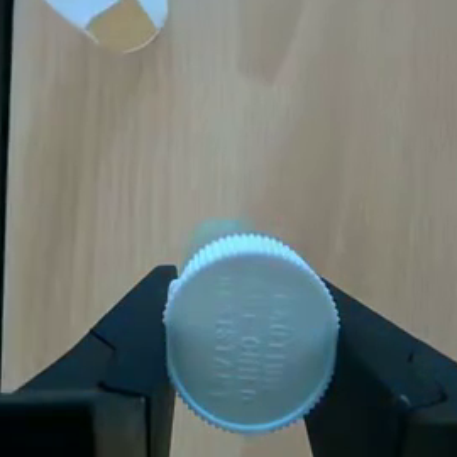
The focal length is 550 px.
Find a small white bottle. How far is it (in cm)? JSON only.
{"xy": [249, 334], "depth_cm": 7.5}
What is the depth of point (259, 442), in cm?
18.1
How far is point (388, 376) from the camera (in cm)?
6.4
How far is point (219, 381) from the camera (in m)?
0.075
